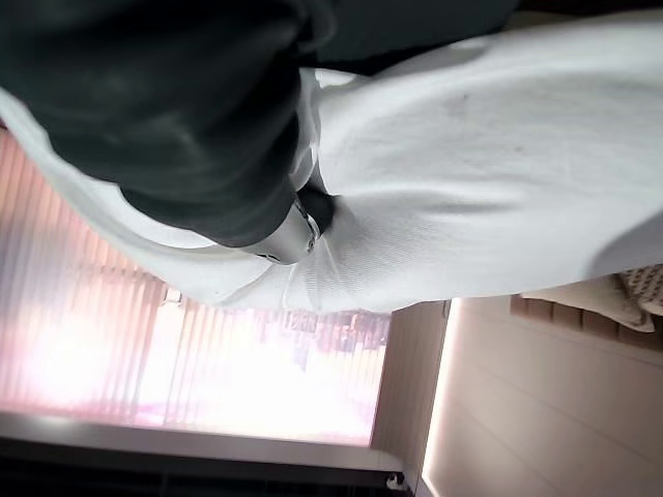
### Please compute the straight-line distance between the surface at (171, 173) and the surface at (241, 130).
Straight line: 1.8 cm.

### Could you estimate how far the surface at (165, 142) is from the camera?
Around 6.3 cm.

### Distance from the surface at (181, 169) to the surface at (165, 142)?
About 0.7 cm, straight-line.

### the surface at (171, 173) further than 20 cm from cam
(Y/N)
N

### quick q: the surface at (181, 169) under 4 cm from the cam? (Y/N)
N

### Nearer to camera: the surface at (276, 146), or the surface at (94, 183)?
Looks like the surface at (276, 146).

